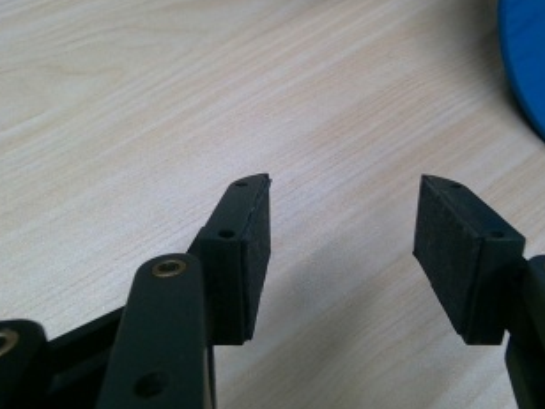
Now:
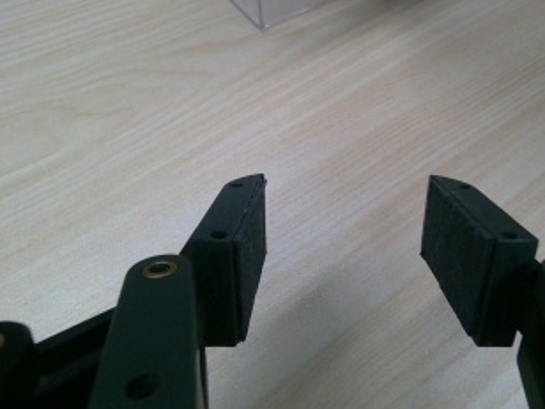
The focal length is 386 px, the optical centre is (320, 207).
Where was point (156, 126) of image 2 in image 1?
[147, 86]
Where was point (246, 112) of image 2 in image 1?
[241, 72]
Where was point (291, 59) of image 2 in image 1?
[289, 16]
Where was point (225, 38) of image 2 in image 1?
out of view
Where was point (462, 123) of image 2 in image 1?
[469, 85]
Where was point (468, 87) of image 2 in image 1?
[476, 47]
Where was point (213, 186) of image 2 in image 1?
[206, 149]
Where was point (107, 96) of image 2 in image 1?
[95, 54]
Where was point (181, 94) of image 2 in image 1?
[173, 53]
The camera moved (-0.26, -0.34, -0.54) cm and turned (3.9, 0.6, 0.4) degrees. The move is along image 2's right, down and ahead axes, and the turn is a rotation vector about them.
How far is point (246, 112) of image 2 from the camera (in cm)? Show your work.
In image 1: (241, 72)
Lens distortion: small
Corrected for the turn = (241, 72) rotated by (-3.9, -0.6, -0.4) degrees = (238, 101)
Shift in y = 101 - 112 = -11 px
Pixels from centre = 101 - 207 = -106 px
Depth = (focal length × move down - pixels from centre × move ahead) / shift = (386 × (-0.34) - (-106) × (-0.54)) / (-11) = (-131.24 - 57.24) / (-11) = -188.48 / (-11) = 17.1 cm
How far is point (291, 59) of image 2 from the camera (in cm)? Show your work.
In image 1: (289, 16)
Lens distortion: small
Corrected for the turn = (289, 16) rotated by (-3.9, -0.6, -0.4) degrees = (285, 48)
Shift in y = 48 - 59 = -11 px
Pixels from centre = 48 - 207 = -159 px
Depth = (focal length × move down - pixels from centre × move ahead) / shift = (386 × (-0.34) - (-159) × (-0.54)) / (-11) = (-131.24 - 85.86) / (-11) = -217.1 / (-11) = 19.7 cm
